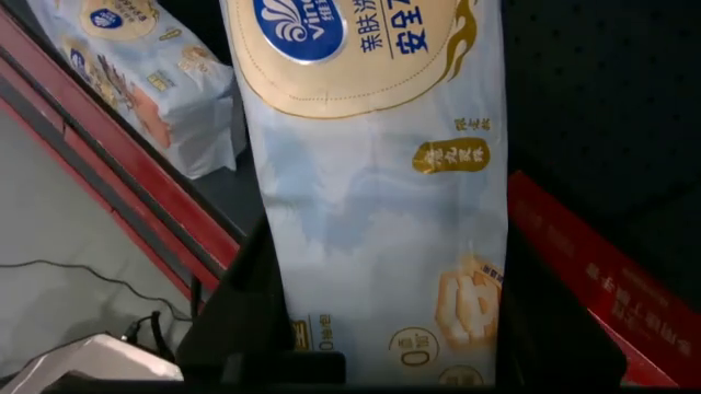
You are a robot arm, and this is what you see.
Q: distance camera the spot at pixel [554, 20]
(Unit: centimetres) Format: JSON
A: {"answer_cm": 33.0}
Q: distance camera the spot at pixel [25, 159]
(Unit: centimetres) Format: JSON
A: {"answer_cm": 117.2}
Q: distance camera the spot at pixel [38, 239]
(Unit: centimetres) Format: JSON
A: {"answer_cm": 114.9}
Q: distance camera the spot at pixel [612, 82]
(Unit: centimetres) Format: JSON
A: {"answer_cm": 32.4}
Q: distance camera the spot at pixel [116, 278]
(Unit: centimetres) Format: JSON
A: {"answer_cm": 114.2}
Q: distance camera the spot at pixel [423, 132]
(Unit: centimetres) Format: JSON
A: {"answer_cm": 7.1}
